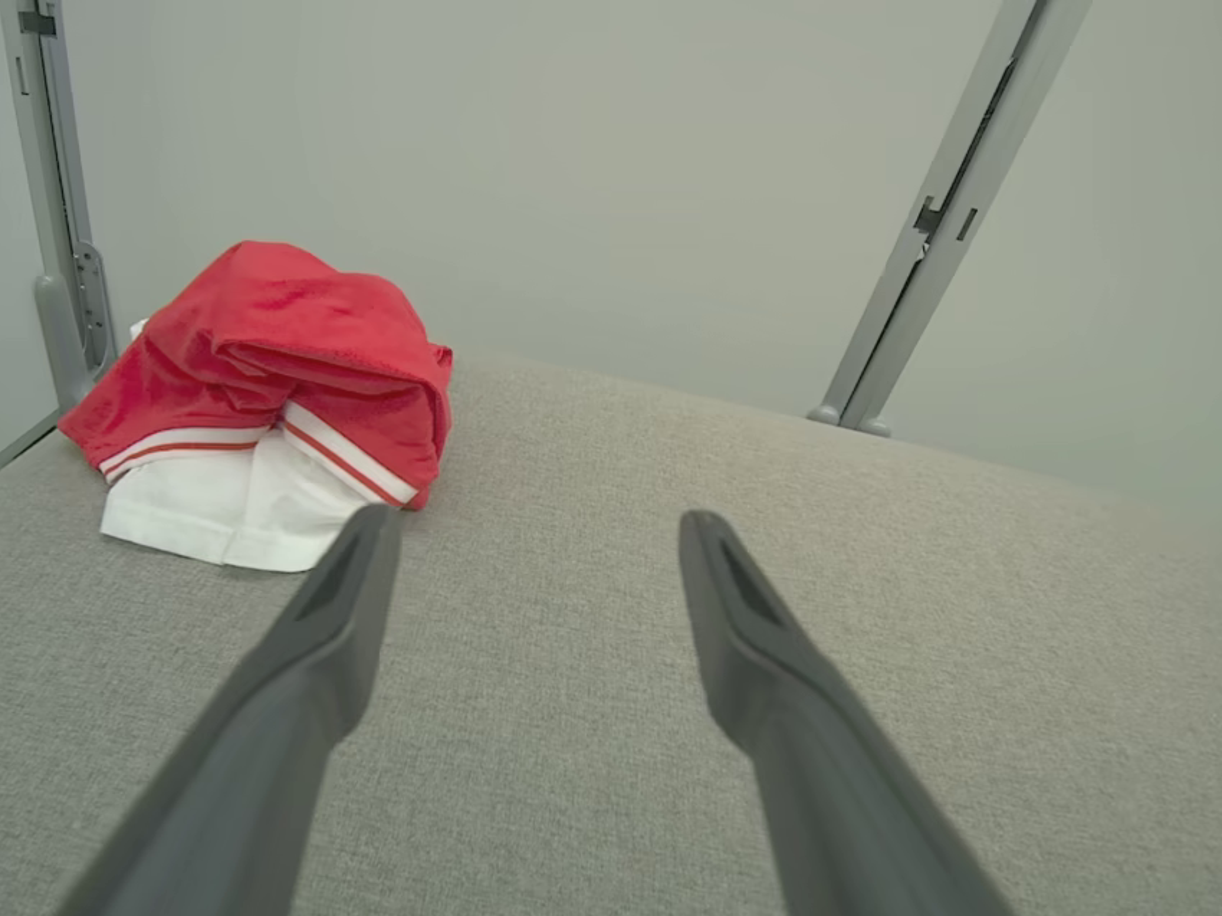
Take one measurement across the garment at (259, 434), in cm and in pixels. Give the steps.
Real span ≈ 16.3 cm
Edge pixels: (138, 542), (407, 304)
Span in the image = √((407 - 138)² + (542 - 304)²) = 359 px
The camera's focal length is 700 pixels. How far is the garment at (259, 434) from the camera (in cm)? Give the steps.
Distance = focal length · real span / span in the image = 700 · 16.3 / 359 = 31.8 cm
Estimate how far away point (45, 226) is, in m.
0.758
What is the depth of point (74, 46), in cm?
76.4
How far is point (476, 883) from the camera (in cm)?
22.2
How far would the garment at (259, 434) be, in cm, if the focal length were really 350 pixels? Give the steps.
Distance = focal length · real span / span in the image = 350 · 16.3 / 359 = 15.9 cm
